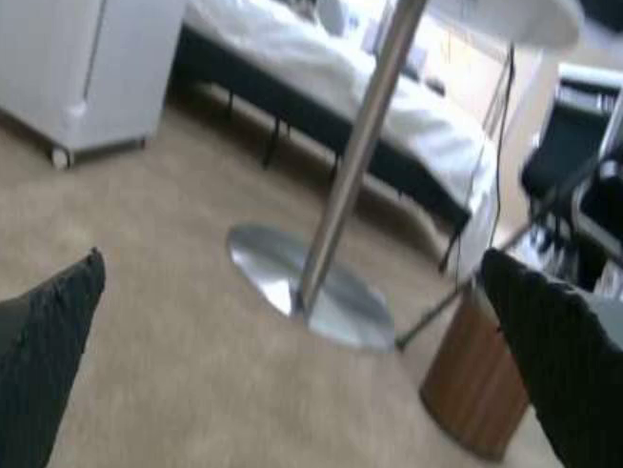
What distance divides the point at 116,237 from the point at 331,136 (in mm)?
1373

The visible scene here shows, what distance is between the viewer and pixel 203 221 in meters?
1.307

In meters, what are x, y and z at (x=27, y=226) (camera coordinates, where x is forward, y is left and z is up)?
(0.856, 0.561, 0.013)

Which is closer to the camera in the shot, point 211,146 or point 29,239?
point 29,239

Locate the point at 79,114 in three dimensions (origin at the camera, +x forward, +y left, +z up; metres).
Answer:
(1.103, 0.576, 0.223)

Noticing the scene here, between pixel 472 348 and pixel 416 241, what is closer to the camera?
pixel 472 348

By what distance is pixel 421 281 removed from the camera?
189.9 centimetres

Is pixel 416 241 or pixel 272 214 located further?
pixel 416 241

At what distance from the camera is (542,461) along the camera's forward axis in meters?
1.139

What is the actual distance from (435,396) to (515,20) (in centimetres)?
67.9

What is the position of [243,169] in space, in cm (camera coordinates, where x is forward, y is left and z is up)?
(198.2, 29.7, 20.8)

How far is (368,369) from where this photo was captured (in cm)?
108.0

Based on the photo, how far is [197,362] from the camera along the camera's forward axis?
785 millimetres

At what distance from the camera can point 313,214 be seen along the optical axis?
1.926 metres

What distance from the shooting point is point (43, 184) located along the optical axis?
40.16 inches

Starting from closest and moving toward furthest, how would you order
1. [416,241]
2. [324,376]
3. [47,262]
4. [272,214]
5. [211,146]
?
1. [47,262]
2. [324,376]
3. [272,214]
4. [211,146]
5. [416,241]

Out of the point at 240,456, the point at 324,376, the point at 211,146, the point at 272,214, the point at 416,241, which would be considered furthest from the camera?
the point at 416,241

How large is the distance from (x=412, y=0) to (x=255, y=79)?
1.208 m

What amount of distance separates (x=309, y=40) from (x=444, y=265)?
0.986 meters

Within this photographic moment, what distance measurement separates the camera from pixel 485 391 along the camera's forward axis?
3.218 ft

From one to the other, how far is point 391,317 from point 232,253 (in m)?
0.494

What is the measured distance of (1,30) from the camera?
3.480 ft

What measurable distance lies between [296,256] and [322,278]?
0.197 m
